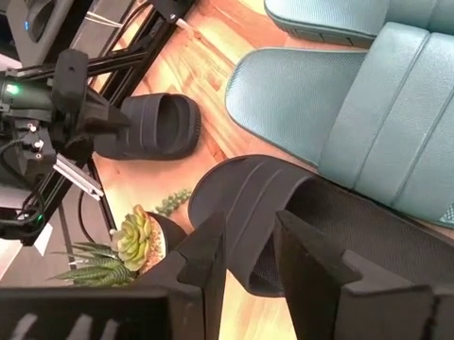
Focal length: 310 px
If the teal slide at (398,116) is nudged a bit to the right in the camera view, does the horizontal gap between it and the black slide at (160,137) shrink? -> no
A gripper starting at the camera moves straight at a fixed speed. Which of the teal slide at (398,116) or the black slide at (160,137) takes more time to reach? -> the black slide
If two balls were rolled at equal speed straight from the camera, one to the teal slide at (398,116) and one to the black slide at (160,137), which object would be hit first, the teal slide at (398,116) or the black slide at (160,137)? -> the teal slide
